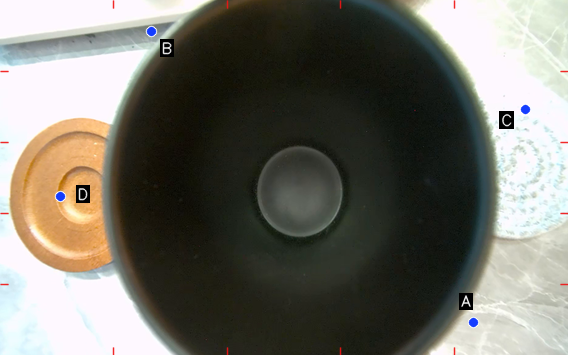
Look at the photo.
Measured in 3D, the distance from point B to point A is 325 millimetres.
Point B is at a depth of 172 millimetres.
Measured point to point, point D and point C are 355 millimetres apart.
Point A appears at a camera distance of 145 millimetres.
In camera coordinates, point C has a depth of 146 millimetres.
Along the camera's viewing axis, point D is 164 millimetres out.
